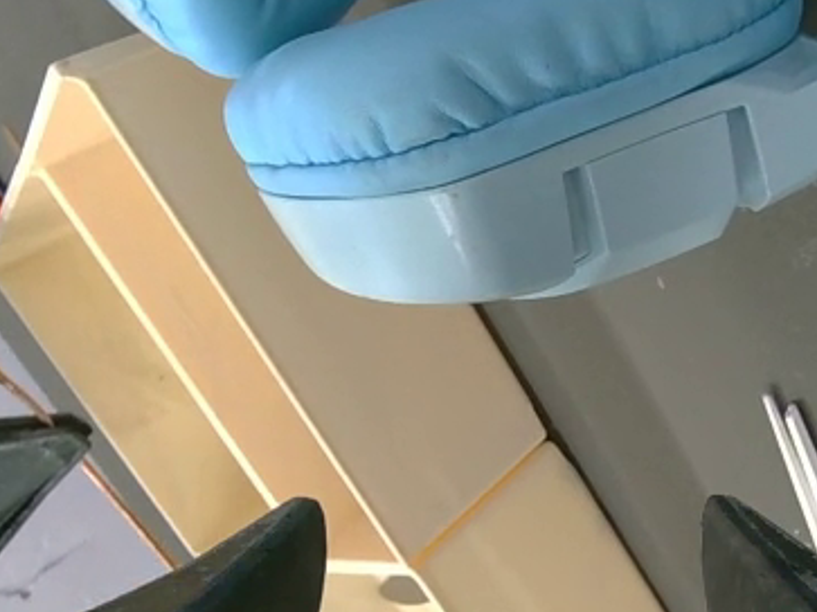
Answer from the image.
(1) Robot, how far are your fingertips from the headphones? I need it in cm. Return JSON.
Solution: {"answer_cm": 6.3}
